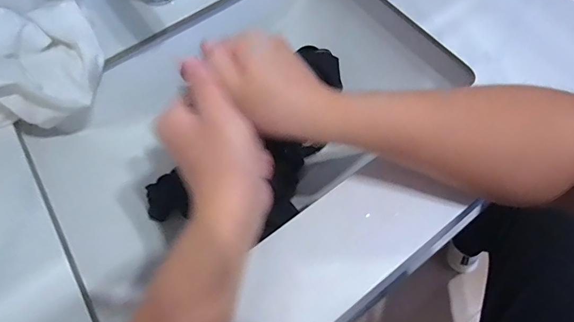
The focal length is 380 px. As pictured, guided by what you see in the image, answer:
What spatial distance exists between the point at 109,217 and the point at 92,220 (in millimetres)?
24

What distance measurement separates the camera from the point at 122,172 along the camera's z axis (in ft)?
1.844

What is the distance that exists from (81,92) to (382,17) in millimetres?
377

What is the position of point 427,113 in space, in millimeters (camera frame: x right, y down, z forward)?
(112, -38, 289)

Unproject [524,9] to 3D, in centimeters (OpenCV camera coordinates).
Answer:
(29.4, -18.7, 42.8)

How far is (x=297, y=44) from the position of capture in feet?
2.056

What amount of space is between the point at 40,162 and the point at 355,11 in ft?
1.433

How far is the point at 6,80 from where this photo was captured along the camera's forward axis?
15.55 inches

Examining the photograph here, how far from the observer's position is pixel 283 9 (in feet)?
2.023

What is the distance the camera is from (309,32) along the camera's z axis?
605 millimetres

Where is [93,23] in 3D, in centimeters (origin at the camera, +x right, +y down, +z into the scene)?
(-24.2, -17.7, 50.7)

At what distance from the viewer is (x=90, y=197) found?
20.66 inches

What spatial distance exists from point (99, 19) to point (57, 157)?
0.591ft

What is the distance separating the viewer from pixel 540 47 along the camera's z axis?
16.24 inches

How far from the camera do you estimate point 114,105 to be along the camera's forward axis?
22.15 inches

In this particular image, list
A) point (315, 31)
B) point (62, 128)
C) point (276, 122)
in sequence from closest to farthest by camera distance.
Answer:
point (276, 122) → point (62, 128) → point (315, 31)

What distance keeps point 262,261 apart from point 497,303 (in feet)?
1.552

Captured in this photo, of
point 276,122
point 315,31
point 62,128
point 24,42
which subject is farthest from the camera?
point 315,31

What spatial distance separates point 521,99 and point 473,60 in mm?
136

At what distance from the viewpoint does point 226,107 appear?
0.940 feet

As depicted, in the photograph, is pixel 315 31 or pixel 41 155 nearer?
pixel 41 155

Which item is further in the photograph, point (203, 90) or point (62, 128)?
point (62, 128)

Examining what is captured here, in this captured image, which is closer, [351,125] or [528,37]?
[351,125]
